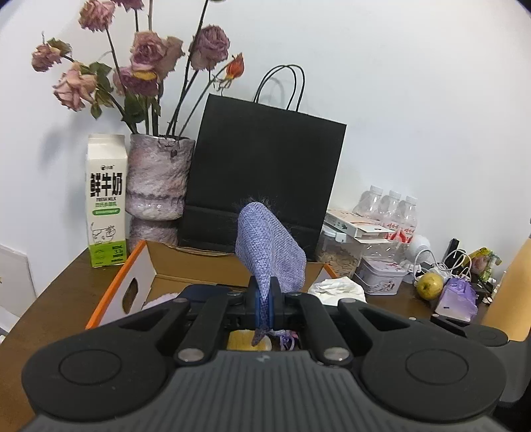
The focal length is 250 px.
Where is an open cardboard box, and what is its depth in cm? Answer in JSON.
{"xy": [139, 276], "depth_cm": 33.4}
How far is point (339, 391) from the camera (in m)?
0.044
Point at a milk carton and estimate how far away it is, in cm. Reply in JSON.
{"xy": [107, 203], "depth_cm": 35.8}
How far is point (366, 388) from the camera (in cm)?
4.5
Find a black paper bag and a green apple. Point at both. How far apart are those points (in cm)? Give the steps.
Black paper bag: at (265, 173), depth ≈ 42.7 cm
Green apple: at (430, 286), depth ≈ 48.6 cm
Difference in the image plane ≈ 46.6 cm
Depth difference = 48.6 - 42.7 = 5.9 cm
Total distance = √(difference in the image plane² + depth difference²) = √(46.6² + 5.9²) = 47.0 cm
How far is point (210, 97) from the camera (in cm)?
38.2
